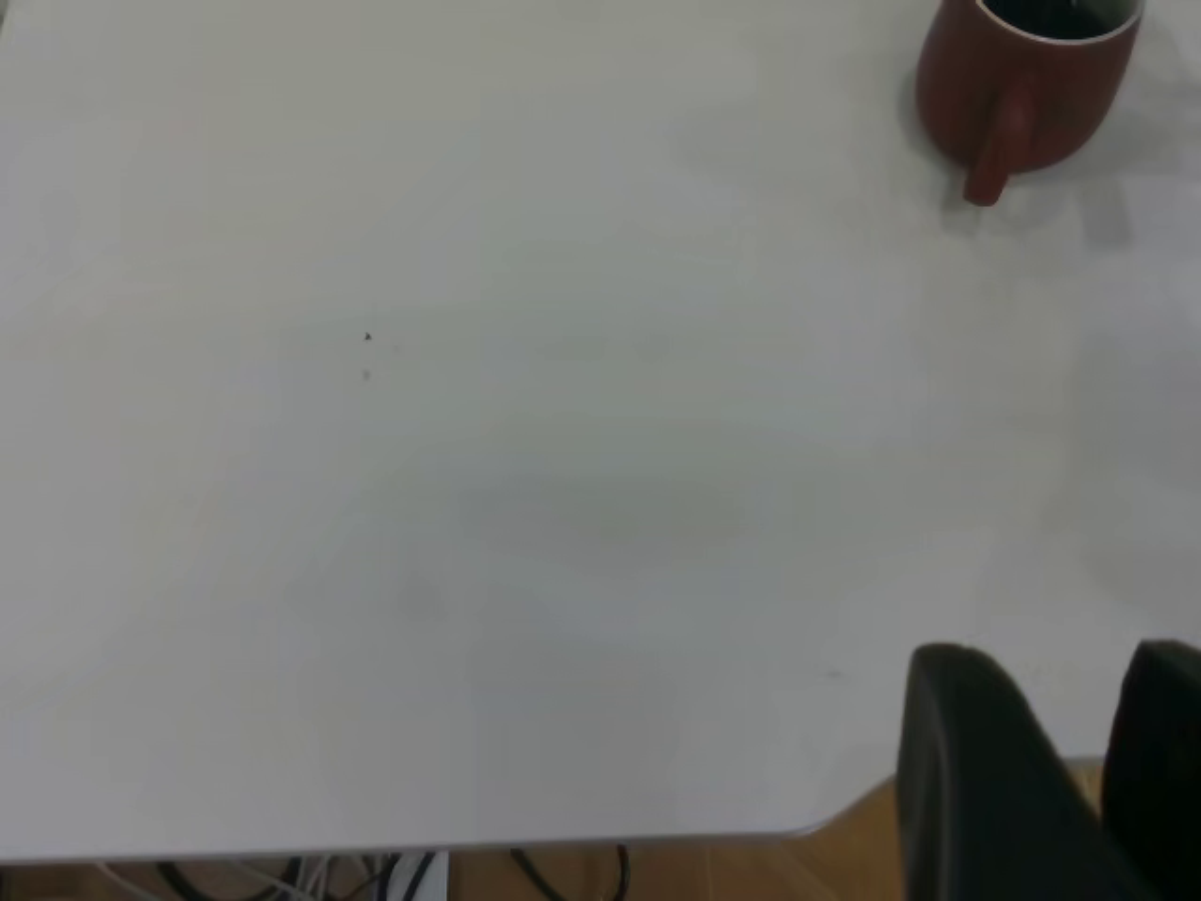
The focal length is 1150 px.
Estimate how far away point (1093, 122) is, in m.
0.550
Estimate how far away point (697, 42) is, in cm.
62.3
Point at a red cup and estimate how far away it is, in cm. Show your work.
Location: (1023, 85)
Edge pixels: (916, 103), (1111, 103)
Span in the image = 1111 - 916 = 195 px
Physical span ≈ 9.1 cm
Depth = focal length * physical span / span in the image = 1150 * 9.1 / 195 = 53.7 cm
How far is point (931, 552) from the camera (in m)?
0.494
